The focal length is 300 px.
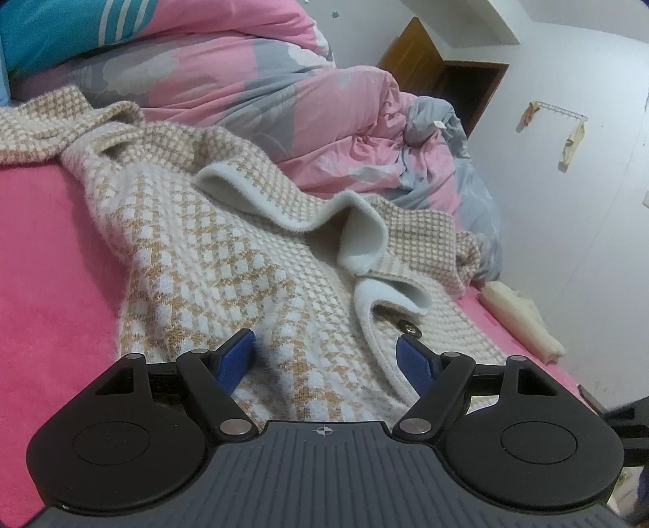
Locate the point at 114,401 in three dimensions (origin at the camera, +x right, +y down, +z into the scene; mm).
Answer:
(-57, 36, 62)

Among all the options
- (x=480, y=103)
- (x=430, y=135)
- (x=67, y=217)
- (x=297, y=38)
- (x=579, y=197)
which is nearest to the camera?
(x=67, y=217)

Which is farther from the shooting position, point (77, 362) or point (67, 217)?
point (67, 217)

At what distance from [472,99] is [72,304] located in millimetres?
2603

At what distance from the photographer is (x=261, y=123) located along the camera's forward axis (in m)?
0.41

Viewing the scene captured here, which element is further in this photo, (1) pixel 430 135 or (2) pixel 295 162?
(1) pixel 430 135

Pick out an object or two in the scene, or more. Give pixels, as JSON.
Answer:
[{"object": "pink sheet", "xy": [49, 260]}]

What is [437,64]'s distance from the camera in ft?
7.20

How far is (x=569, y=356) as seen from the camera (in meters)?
1.05

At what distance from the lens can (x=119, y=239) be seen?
14.0 centimetres

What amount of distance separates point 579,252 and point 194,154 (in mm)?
1633

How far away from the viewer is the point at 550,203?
1.32m

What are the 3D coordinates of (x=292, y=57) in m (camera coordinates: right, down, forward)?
(-0.061, -0.367, 0.442)

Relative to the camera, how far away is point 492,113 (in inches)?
69.29

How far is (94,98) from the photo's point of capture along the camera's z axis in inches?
11.27

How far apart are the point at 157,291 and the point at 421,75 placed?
2.81m

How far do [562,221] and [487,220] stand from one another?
0.94 meters

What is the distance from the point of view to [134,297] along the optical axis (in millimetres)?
124
